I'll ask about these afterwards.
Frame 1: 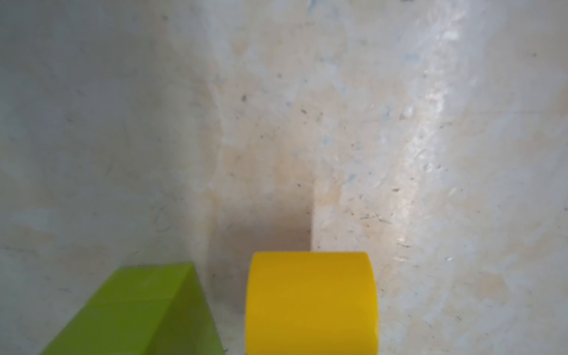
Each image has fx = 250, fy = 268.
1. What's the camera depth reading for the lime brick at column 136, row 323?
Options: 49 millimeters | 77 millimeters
77 millimeters
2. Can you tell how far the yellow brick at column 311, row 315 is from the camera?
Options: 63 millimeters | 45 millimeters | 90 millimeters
63 millimeters
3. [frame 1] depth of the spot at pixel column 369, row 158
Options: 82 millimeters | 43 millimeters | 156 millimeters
82 millimeters
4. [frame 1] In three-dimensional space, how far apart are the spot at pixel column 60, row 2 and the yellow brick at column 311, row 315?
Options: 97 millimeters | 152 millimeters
97 millimeters
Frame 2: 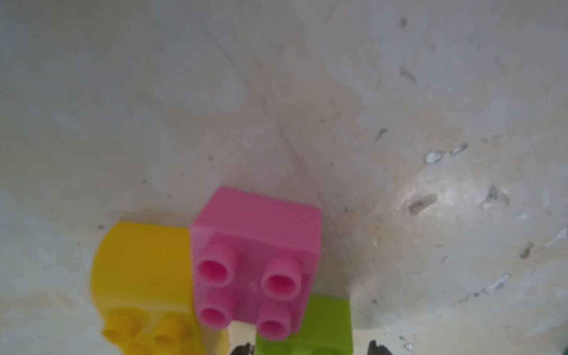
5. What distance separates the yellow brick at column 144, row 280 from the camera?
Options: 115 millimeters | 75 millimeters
75 millimeters
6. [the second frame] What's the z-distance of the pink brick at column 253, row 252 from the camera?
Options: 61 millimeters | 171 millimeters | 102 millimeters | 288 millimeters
61 millimeters
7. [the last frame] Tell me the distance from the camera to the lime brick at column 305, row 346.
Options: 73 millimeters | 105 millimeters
73 millimeters
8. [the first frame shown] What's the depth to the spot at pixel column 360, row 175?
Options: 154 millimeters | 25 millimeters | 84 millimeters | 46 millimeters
84 millimeters
